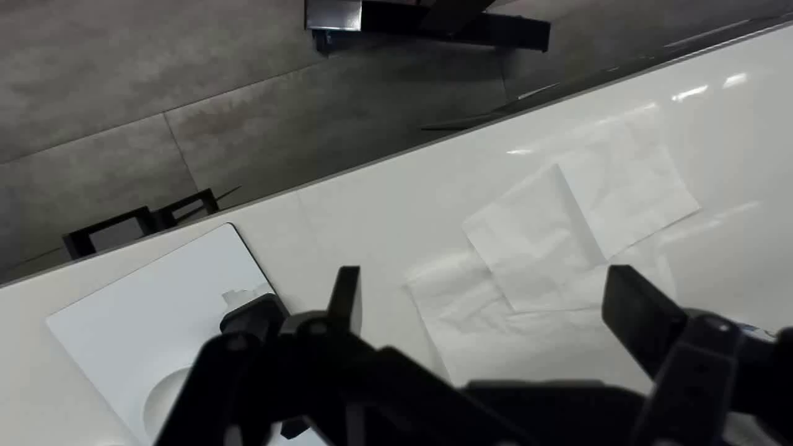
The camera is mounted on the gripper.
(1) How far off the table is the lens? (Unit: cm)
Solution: 45 cm
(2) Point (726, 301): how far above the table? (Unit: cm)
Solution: 0 cm
